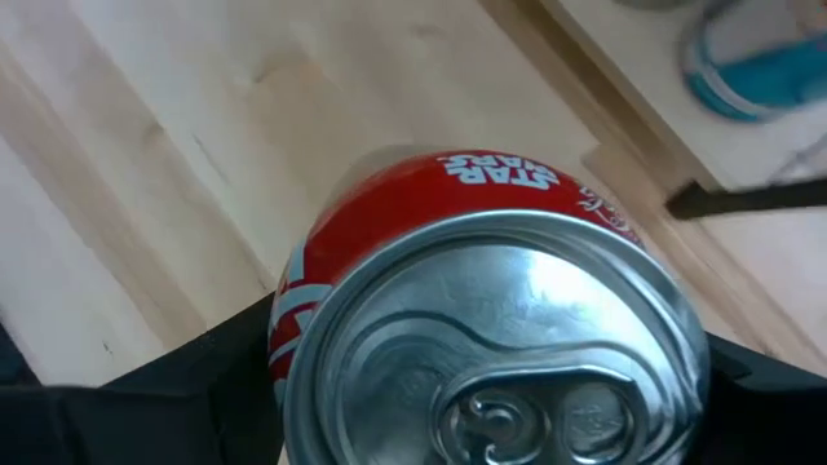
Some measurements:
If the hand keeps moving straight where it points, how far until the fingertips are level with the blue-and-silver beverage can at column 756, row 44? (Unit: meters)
0.051 metres.
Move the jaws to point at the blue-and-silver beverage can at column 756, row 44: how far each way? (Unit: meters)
Right by 0.101 metres and up by 0.065 metres.
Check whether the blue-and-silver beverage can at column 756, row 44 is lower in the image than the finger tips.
No.
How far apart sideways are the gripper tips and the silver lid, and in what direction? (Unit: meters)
Right by 0.001 metres.
